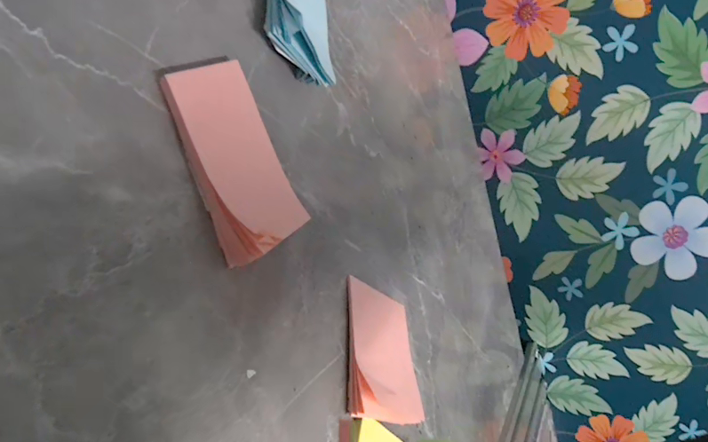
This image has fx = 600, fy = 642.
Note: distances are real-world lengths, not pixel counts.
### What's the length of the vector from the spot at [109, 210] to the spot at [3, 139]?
Roughly 3.9 cm

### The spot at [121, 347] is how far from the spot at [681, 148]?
Roughly 62.5 cm

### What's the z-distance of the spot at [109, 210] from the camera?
Roughly 20.6 cm

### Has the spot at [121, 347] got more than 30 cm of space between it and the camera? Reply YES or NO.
NO

